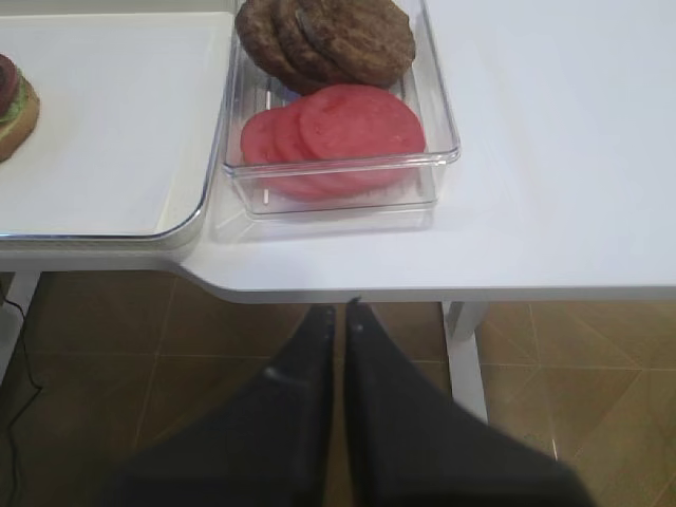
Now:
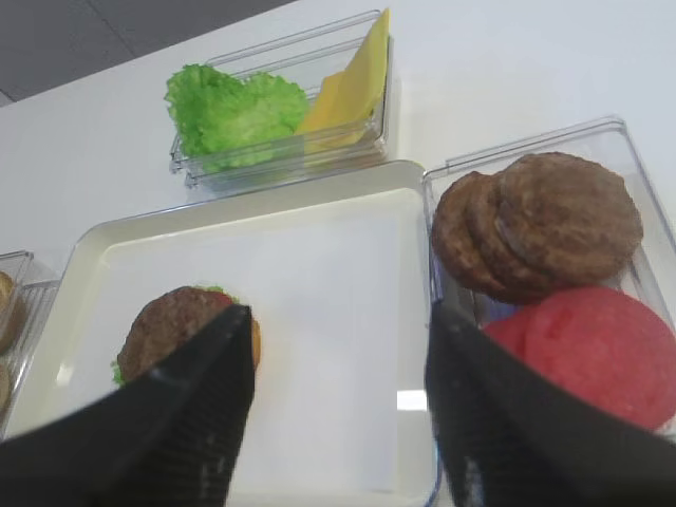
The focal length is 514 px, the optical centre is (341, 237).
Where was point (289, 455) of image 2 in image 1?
[46, 209]
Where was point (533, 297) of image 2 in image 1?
[317, 86]
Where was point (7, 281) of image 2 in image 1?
out of view
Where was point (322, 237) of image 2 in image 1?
[130, 40]
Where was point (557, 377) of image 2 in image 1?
[322, 137]
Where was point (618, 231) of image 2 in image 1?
[395, 48]
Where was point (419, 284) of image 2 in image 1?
[220, 86]
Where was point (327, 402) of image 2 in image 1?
[100, 169]
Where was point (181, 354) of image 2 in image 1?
on the gripper
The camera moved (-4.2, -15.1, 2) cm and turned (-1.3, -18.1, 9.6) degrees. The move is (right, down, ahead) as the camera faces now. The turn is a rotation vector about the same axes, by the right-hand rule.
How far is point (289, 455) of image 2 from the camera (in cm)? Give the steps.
In image 1: (46, 209)
Lens distortion: small
Without the rotation = (46, 209) rotated by (1.3, 18.1, -9.6) degrees = (232, 232)
Disparity in y = 232 - 455 = -223 px
Pixels from centre = 232 - 237 = -5 px
Depth = (focal length * move down - pixels from centre * move ahead) / disparity = (514 * (-15.1) - (-5) * 2) / (-223) = (-7761.4 - (-10)) / (-223) = -7751.4 / (-223) = 34.8 cm
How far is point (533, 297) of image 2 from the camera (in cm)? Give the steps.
In image 1: (317, 86)
Lens distortion: small
Without the rotation = (317, 86) rotated by (1.3, 18.1, -9.6) degrees = (455, 61)
Disparity in y = 61 - 297 = -236 px
Pixels from centre = 61 - 237 = -176 px
Depth = (focal length * move down - pixels from centre * move ahead) / disparity = (514 * (-15.1) - (-176) * 2) / (-236) = (-7761.4 - (-352)) / (-236) = -7409.4 / (-236) = 31.4 cm
